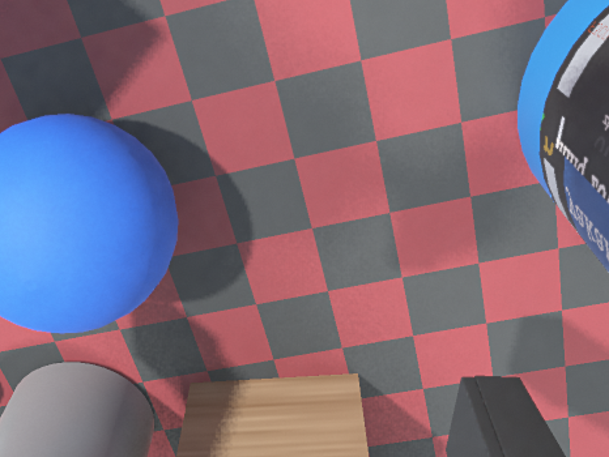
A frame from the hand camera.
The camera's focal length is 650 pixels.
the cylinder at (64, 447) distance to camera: 15.9 centimeters
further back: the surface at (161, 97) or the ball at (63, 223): The surface at (161, 97)
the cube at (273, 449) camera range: 16.7 centimeters
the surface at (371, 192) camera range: 16.0 centimeters
